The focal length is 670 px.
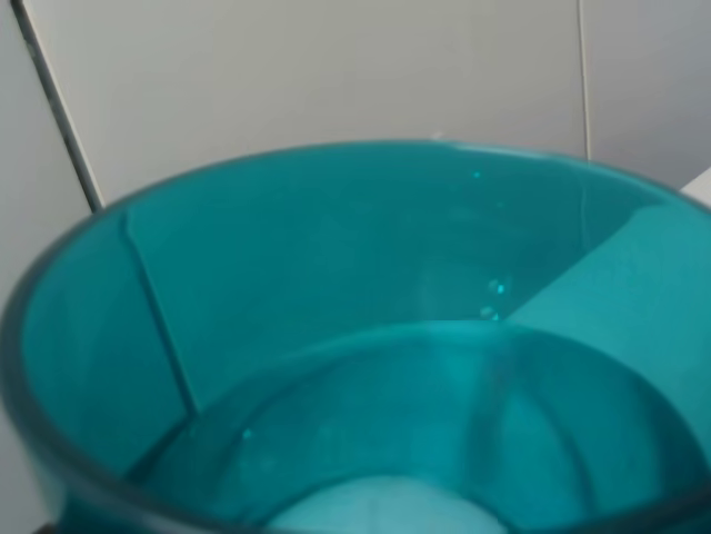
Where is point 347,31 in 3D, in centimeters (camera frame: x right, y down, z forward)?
(-1.0, -15.7, 44.5)

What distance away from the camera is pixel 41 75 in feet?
1.224

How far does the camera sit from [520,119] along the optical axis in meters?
0.557

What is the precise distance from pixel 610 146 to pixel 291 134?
0.332 meters

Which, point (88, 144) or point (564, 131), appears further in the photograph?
point (564, 131)

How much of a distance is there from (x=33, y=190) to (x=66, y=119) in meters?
0.045

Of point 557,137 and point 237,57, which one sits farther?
point 557,137

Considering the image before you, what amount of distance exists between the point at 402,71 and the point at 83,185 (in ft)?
0.740

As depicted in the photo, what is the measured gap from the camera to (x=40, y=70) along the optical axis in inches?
14.64

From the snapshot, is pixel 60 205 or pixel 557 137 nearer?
pixel 60 205

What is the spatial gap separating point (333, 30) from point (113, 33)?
0.136m

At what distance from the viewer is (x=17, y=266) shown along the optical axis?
396 mm

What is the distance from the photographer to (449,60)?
495 mm

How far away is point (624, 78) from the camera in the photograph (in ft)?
1.999

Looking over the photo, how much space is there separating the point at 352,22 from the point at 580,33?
0.221 m

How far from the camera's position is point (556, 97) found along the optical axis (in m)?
0.569

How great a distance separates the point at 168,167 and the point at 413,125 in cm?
18.2

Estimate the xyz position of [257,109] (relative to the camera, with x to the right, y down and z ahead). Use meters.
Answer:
(-0.067, -0.104, 0.434)

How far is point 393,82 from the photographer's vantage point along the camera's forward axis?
1.561 ft

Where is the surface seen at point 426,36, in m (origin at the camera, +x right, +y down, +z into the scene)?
(0.045, -0.165, 0.477)

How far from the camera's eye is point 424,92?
49.3 cm
